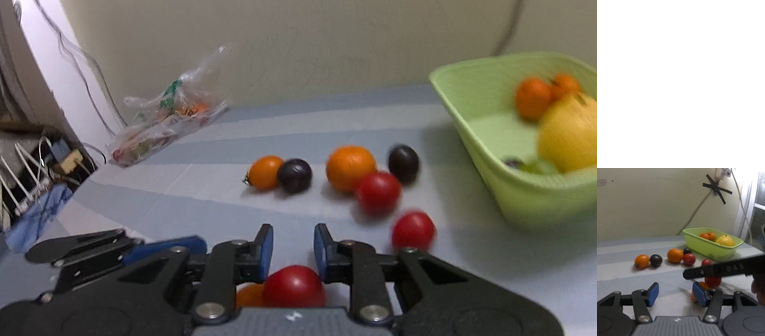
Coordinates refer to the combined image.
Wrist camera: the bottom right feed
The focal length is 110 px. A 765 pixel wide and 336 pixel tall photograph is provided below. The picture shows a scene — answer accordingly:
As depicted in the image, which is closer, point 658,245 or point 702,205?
point 658,245

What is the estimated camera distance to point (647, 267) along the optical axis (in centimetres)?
23.3

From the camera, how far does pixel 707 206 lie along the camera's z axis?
0.514 meters

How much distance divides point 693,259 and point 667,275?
2.76 inches

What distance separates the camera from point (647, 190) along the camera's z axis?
35.0 centimetres

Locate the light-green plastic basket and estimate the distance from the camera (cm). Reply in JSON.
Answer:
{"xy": [711, 247], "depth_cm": 28.6}

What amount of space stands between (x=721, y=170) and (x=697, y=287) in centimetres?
53.6

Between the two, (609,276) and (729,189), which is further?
(729,189)

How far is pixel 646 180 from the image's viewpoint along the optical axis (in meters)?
0.328

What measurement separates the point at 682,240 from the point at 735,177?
532mm

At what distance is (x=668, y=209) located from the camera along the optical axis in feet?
1.396

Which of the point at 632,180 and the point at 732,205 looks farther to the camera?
the point at 732,205

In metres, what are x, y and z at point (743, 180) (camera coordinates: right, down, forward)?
(0.419, -0.483, 0.548)

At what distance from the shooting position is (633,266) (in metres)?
0.229

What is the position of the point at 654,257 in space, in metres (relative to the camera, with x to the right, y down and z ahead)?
(-0.056, 0.011, 0.233)

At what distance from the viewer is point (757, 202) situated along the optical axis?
553 mm

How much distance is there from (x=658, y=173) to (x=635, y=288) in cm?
38.6

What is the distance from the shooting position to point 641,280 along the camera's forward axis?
0.632 ft
